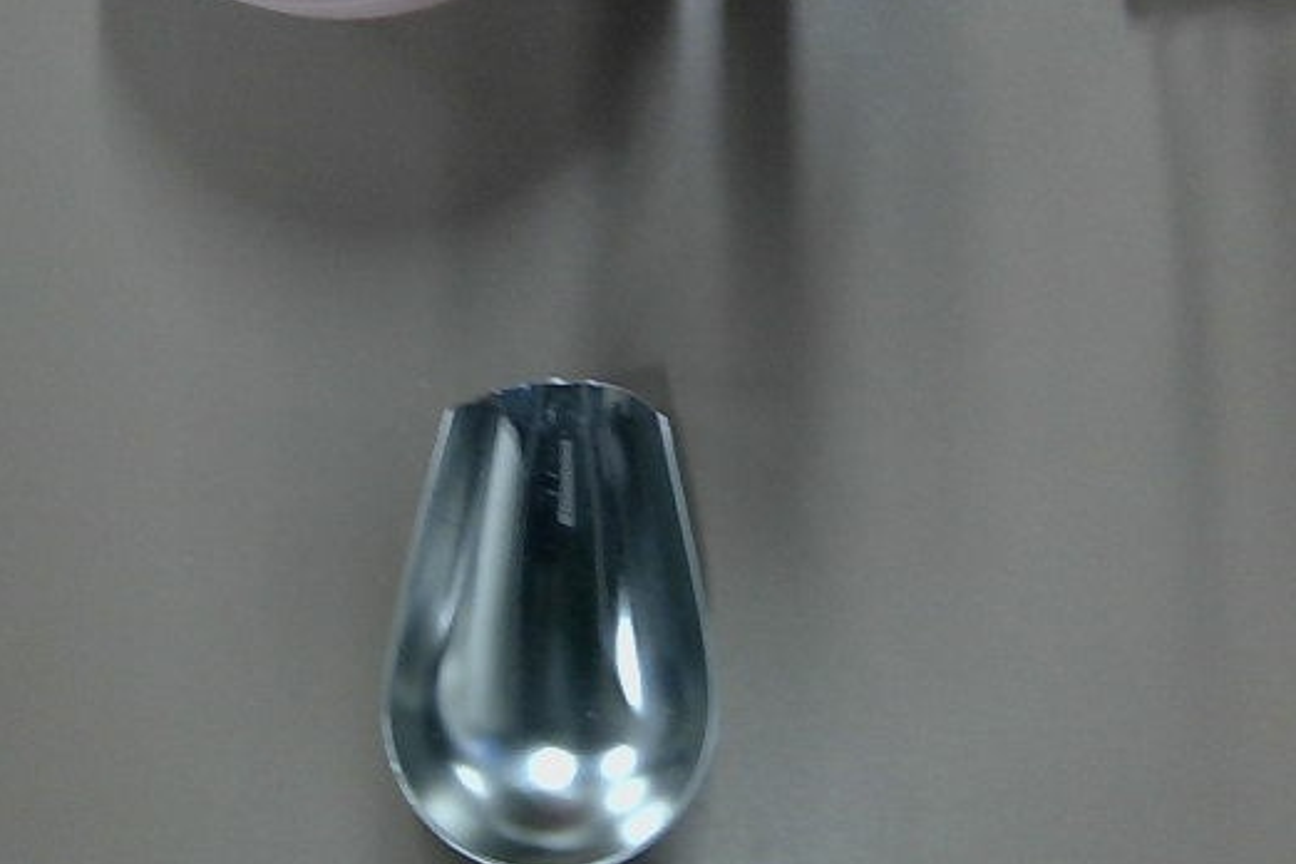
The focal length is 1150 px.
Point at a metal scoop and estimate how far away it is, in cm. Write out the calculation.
Location: (549, 691)
Endpoints: (386, 692), (711, 692)
Span in the image = 711 - 386 = 325 px
Real span ≈ 9.5 cm
Distance from the camera = focal length × real span / span in the image = 1150 × 9.5 / 325 = 33.6 cm
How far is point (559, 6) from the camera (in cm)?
37.1
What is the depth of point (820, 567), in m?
0.345
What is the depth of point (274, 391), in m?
0.373
